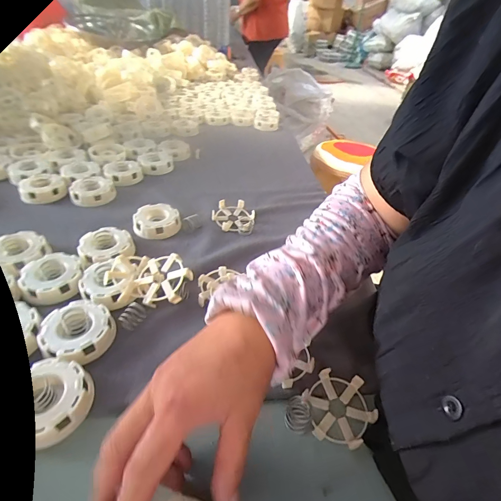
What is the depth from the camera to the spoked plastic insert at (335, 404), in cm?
28.5
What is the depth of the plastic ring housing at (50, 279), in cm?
36.9
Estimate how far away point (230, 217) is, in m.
0.48
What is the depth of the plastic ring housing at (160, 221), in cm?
47.1
